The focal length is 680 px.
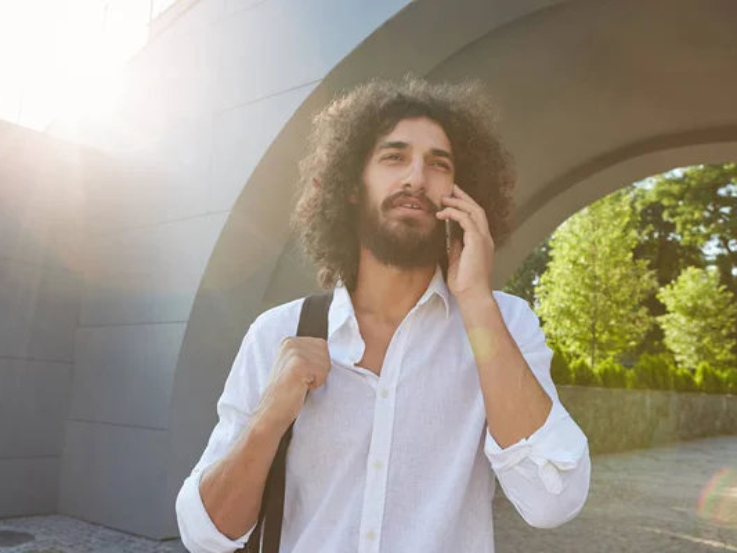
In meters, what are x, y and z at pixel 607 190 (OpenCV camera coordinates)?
(2.88, -1.04, 8.23)

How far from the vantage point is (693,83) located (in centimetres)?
612

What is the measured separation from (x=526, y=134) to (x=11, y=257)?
5.00 metres

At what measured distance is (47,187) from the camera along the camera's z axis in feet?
21.1

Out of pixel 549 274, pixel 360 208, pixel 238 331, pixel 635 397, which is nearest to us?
pixel 360 208

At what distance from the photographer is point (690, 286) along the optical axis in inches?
1195

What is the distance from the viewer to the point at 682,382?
18.7 meters

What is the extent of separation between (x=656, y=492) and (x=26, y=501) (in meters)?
7.75

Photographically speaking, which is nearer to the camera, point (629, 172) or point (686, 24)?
point (686, 24)

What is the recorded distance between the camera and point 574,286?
23.0 metres

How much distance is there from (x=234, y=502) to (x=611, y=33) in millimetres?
5074

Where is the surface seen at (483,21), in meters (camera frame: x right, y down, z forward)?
(0.82, -1.83, 4.91)

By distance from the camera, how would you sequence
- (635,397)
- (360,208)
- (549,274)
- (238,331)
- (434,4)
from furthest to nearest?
1. (549,274)
2. (635,397)
3. (238,331)
4. (434,4)
5. (360,208)

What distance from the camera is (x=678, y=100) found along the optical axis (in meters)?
6.41

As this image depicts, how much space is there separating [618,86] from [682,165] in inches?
75.3

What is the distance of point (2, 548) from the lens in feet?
16.5

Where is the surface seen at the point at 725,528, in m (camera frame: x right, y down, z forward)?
(3.72, 2.63, 7.11)

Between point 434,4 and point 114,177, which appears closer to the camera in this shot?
point 434,4

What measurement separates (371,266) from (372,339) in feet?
0.81

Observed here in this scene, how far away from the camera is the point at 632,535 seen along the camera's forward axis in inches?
265

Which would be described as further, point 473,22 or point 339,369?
point 473,22

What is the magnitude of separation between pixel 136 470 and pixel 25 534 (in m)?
1.01

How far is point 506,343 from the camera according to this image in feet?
5.44
